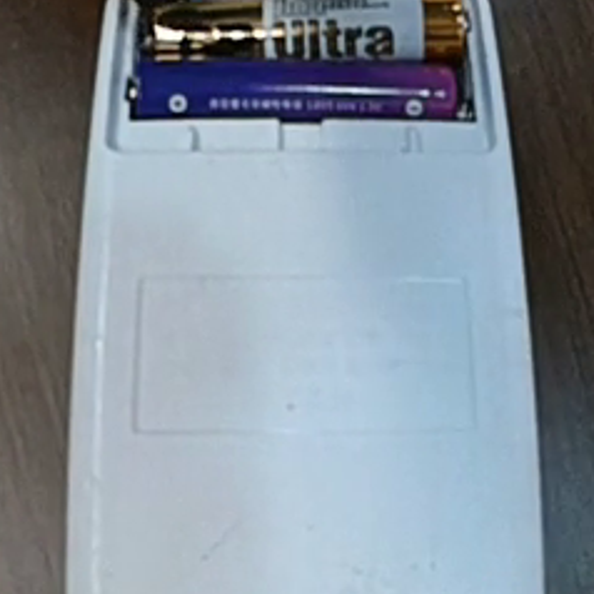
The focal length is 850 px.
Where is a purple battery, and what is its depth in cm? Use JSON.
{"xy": [240, 86], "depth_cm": 10.1}
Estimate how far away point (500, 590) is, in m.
0.09
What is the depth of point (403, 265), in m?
0.09
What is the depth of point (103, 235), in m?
0.10
